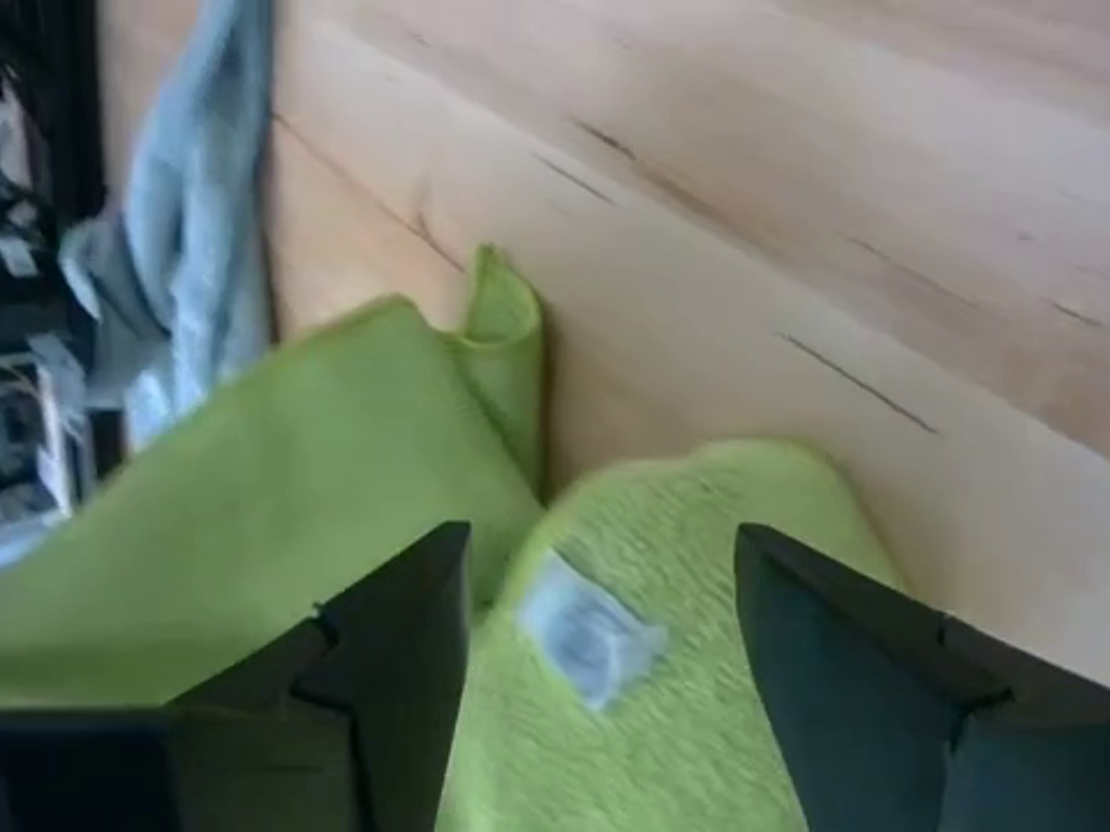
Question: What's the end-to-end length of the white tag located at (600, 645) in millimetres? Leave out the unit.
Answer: 27

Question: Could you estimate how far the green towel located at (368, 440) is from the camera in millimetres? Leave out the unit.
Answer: 190

